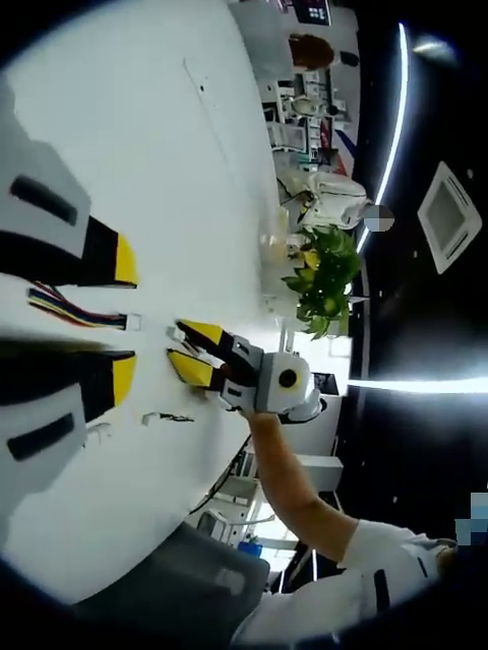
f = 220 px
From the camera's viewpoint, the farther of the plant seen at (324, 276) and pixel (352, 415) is pixel (352, 415).
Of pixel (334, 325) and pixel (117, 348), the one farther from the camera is pixel (334, 325).
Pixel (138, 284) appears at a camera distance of 0.14 m.
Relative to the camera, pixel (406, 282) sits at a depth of 2.77 m.
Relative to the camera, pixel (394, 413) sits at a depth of 2.60 m.
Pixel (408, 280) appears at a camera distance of 2.70 m.
